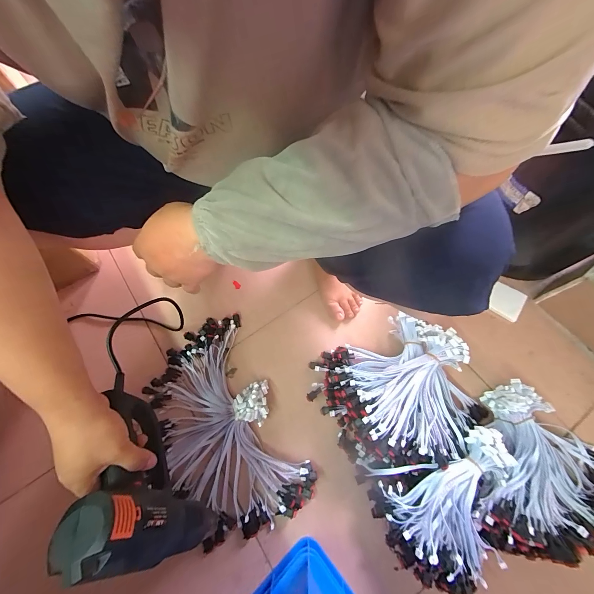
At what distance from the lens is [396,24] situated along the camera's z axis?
0.430 feet

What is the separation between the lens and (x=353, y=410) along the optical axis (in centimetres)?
46.3

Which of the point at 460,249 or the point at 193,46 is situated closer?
the point at 193,46

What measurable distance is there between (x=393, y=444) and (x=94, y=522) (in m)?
0.37

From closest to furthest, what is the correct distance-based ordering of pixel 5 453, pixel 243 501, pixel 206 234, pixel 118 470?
pixel 206 234, pixel 118 470, pixel 243 501, pixel 5 453

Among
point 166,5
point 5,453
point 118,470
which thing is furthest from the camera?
point 5,453

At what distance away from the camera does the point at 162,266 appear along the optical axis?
11.45 inches

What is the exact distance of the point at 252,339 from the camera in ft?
1.94

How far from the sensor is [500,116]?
13.5 cm

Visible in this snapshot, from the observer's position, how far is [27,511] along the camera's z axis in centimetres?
49.2

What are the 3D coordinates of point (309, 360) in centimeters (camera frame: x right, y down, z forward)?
(2.6, 13.2, 56.7)

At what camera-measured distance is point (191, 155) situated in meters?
0.28

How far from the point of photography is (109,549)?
254mm

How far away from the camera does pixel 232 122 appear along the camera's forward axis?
23.7cm

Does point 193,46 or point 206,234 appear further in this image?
point 206,234

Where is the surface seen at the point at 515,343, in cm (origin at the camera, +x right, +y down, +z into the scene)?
(45.6, 9.8, 56.7)

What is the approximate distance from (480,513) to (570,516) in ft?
0.47

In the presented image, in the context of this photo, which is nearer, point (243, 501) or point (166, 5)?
point (166, 5)

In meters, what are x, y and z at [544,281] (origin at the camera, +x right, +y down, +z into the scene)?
(0.573, -0.035, 0.629)

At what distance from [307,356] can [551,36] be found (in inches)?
20.49

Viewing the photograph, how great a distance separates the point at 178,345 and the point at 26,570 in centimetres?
42.5

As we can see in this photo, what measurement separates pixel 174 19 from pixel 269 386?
0.52 meters

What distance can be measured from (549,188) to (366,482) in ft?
2.10
